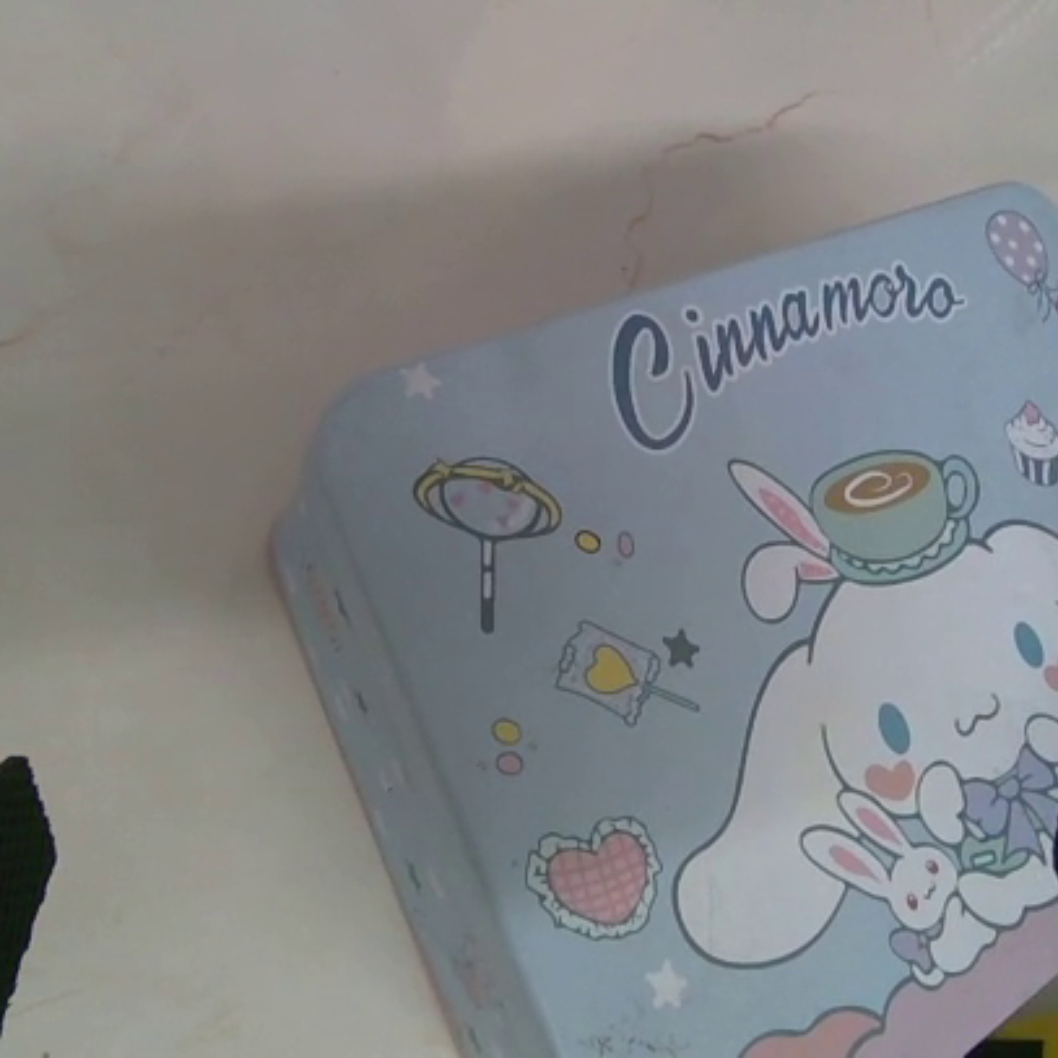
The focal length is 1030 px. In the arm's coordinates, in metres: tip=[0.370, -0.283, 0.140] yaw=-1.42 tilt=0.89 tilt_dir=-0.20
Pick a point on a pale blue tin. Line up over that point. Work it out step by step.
Pale blue tin: pixel (736, 516)
Where the gripper would land: (304, 823)
Gap right in the image ≈ 0.054 m
Gap up in the image ≈ 0.046 m
Image right, in the arm's axes = (cos(yaw), sin(yaw)) = (cos(-1.42), sin(-1.42)) = (0.150, -0.989)
Image up, in the arm's axes = (-sin(yaw), cos(yaw)) = (0.989, 0.150)
Move = gap right × image right + gap up × image up = 0.054 × (0.150, -0.989) + 0.046 × (0.989, 0.150) = (0.054, -0.047) m
New position = tip + move = (0.370, -0.283) + (0.054, -0.047) = (0.424, -0.330) m
Distance to move = √(0.054² + (-0.047)²) = 0.072 m
Lined up already (within 0.02 m)? 0.072 ≥ 0.02, so no
